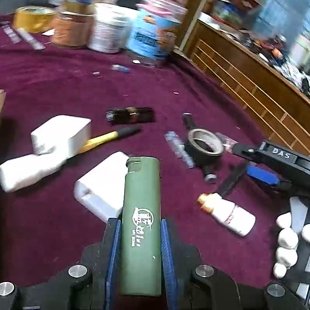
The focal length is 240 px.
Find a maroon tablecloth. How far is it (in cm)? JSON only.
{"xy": [44, 214], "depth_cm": 19.5}
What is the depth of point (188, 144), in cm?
30.9
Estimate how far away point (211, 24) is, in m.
1.189
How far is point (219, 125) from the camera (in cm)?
43.8
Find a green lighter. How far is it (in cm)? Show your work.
Pixel: (141, 225)
Endpoints: (121, 226), (160, 226)
Span in pixels = 160 - 121 = 39 px
Real span: about 1.8 cm
Depth = focal length * real span / span in pixels = 240 * 1.8 / 39 = 11.1 cm
